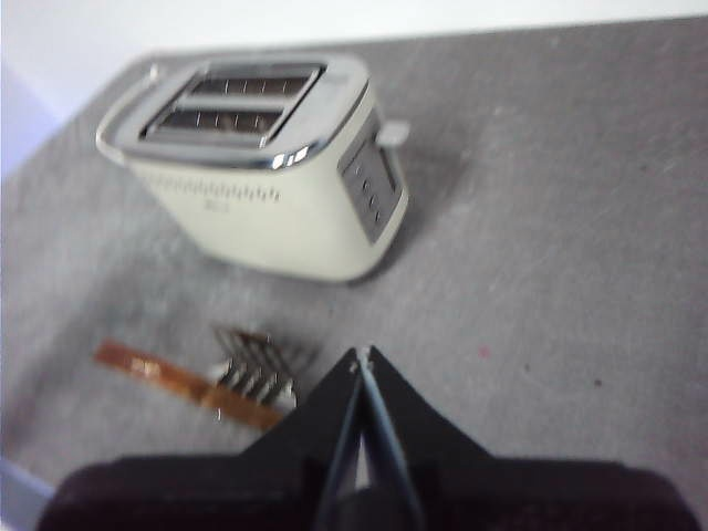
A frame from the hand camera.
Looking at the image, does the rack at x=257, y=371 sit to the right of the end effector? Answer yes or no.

no

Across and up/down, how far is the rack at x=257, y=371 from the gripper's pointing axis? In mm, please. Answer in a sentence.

Shift 102 mm to the left and 199 mm down.

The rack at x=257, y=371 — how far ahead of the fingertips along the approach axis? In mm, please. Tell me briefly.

Still 308 mm.

